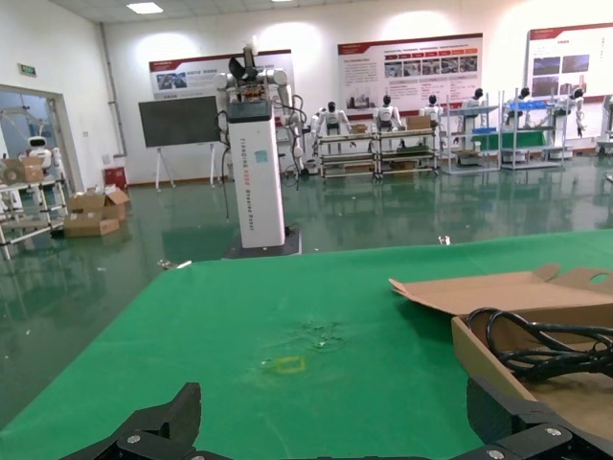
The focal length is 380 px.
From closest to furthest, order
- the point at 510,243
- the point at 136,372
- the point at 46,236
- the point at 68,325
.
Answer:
the point at 136,372 → the point at 510,243 → the point at 68,325 → the point at 46,236

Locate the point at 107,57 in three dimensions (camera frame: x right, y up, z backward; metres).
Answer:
(-3.471, 3.027, -6.582)

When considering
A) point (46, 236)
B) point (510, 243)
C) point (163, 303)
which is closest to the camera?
point (163, 303)

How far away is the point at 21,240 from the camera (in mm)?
4183

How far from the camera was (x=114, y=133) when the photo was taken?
6808 mm

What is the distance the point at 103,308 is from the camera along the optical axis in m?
2.62

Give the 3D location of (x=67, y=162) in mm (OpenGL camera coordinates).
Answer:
(-3814, 1060, -6008)

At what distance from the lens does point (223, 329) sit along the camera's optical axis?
62.4 cm

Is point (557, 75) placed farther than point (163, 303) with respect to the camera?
Yes

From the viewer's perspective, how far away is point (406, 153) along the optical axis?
589.1 cm

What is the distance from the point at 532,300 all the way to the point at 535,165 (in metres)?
6.03

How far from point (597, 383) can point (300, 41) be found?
6839mm

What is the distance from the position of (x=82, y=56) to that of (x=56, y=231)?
11.027ft

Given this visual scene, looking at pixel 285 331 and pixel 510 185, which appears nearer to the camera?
pixel 285 331

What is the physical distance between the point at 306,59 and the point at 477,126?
304.5cm

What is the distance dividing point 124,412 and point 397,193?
4.63 m

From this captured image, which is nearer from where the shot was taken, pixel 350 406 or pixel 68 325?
pixel 350 406

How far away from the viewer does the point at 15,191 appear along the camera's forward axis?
4508 mm

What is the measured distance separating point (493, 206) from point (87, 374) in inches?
165.33

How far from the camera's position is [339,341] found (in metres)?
0.56

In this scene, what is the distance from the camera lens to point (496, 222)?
3.49 metres

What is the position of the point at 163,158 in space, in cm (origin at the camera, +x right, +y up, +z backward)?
(-252.7, 124.9, -673.6)

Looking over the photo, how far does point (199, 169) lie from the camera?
6773mm
